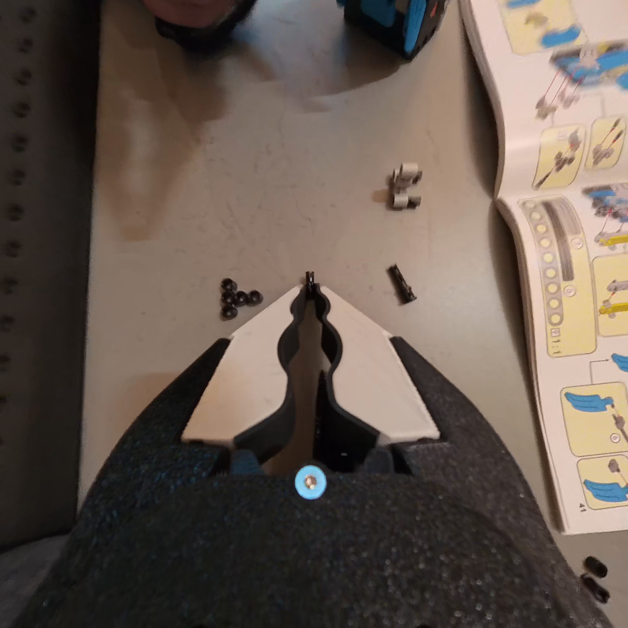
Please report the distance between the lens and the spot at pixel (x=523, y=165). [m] 0.148
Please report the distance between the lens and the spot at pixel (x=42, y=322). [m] 0.148
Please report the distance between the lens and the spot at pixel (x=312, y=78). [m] 0.173
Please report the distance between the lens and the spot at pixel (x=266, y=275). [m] 0.162
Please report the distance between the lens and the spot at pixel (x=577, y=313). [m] 0.140
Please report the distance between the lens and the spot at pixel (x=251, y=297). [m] 0.156
